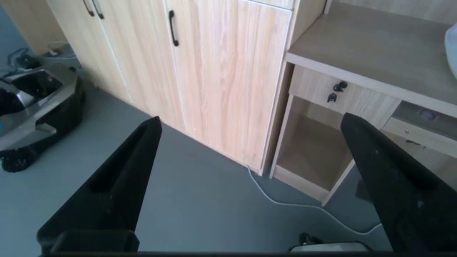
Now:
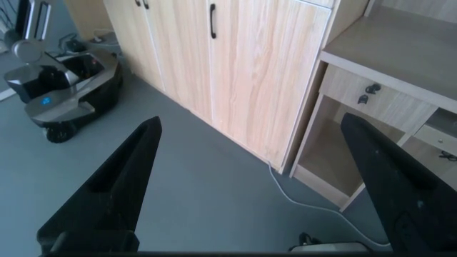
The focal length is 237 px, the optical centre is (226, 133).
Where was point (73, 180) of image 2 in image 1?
[39, 211]
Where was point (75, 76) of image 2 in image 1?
[29, 96]
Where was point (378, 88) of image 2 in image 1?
[345, 85]
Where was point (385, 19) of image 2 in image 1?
[344, 15]
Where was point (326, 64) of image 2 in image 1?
[293, 65]
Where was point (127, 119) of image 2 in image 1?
[94, 137]
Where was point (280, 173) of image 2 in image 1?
[260, 175]
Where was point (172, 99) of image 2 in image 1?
[142, 110]
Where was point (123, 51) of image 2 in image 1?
[82, 64]
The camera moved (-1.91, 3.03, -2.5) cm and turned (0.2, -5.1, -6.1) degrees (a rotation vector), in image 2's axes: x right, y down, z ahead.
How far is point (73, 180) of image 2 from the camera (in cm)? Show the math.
In image 1: (39, 211)
Lens distortion: small
Without the rotation = (39, 211) rotated by (-0.2, 5.1, 6.1) degrees = (64, 189)
Disparity in x = 64 - 73 = -9 px, too small to triangulate
Estimated depth ~ 99.3 cm
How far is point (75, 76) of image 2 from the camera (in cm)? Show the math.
In image 1: (29, 96)
Lens distortion: small
Without the rotation = (29, 96) rotated by (-0.2, 5.1, 6.1) degrees = (67, 81)
Disparity in x = 67 - 75 = -8 px, too small to triangulate
Estimated depth ~ 111.6 cm
